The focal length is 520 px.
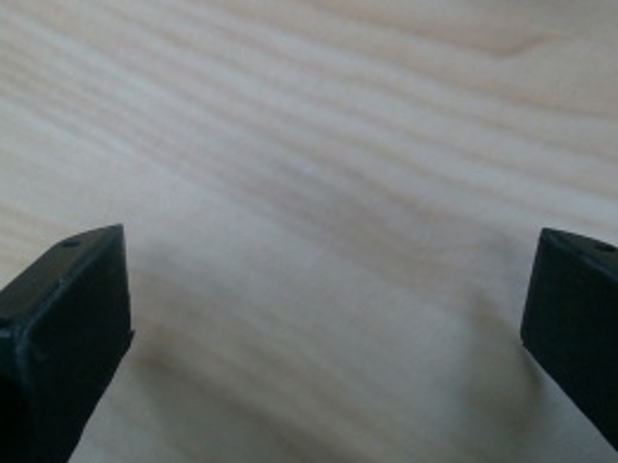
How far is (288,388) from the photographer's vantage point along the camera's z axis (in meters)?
0.104

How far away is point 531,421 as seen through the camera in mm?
102

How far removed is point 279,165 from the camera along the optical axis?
4.91 inches

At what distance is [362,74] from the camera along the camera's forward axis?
0.137 meters

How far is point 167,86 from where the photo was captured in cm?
13.5

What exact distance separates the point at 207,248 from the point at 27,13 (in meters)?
0.098

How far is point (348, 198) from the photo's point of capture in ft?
0.397

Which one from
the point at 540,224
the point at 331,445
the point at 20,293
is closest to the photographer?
the point at 20,293

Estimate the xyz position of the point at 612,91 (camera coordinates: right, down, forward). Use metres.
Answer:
(0.076, -0.036, 0.135)

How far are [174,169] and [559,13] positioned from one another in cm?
11.4

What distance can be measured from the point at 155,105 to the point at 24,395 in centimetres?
8.9

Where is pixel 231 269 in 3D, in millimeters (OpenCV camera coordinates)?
(-17, 8, 114)

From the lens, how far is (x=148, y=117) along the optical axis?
0.430 feet

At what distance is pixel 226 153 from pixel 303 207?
0.024 meters

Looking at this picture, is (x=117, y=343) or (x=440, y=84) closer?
(x=117, y=343)

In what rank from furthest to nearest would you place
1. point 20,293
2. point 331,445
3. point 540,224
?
point 540,224, point 331,445, point 20,293

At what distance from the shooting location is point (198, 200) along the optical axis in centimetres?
12.1

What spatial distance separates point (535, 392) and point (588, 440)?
0.012 metres

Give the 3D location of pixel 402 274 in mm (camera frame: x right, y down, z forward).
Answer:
(20, 9, 114)

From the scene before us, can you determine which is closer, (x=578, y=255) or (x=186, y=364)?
(x=578, y=255)

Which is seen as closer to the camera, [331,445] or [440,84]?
[331,445]

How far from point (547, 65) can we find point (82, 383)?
0.437 ft

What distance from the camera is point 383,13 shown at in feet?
0.483
